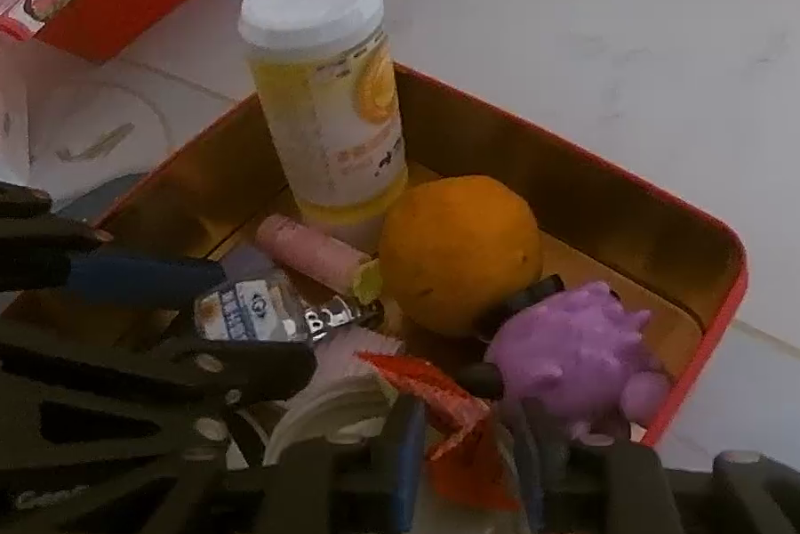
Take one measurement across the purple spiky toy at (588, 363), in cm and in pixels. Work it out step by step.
True size ≈ 4.2 cm
Edges: (504, 390), (645, 346)
Apparent size = √((645 - 504)² + (390 - 346)²) = 148 px
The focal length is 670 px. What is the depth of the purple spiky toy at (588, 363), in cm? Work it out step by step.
Depth = focal length × true size / apparent size = 670 × 4.2 / 148 = 19.0 cm
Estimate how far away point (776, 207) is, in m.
0.27
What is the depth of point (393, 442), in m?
0.10
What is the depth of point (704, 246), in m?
0.20
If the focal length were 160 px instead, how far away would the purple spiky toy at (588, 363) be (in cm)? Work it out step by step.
Depth = focal length × true size / apparent size = 160 × 4.2 / 148 = 4.5 cm
